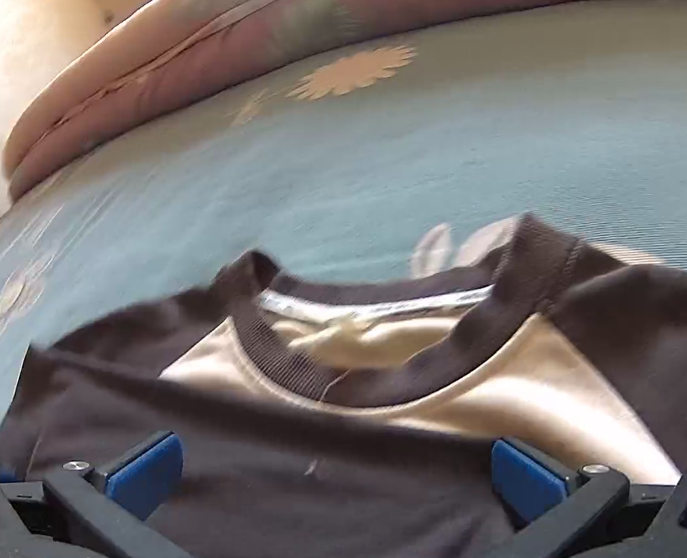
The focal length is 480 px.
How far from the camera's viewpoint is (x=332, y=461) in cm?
16.6

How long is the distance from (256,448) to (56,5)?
2478 mm

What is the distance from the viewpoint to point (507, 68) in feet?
1.20

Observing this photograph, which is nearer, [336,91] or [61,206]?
[336,91]

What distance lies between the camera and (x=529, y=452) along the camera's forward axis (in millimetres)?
109

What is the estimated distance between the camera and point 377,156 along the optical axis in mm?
331

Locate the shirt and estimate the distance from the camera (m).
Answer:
(329, 504), 0.153 m

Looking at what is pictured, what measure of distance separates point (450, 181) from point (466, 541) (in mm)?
202

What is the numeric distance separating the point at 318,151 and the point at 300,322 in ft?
0.63

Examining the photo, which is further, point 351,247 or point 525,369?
point 351,247

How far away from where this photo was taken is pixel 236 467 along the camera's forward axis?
7.11 inches

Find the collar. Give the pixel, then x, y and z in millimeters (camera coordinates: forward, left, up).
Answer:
(388, 347), at (193, -18, -27)

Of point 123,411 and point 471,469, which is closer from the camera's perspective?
point 471,469

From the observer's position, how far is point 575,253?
6.56 inches

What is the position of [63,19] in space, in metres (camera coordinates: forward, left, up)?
(1.788, 1.313, 1.271)

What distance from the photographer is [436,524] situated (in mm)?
131

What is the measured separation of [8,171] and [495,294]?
4.806 ft

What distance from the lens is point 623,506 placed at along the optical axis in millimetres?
71

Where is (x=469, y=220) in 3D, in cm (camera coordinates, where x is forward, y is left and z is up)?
(23.7, -6.3, 3.0)
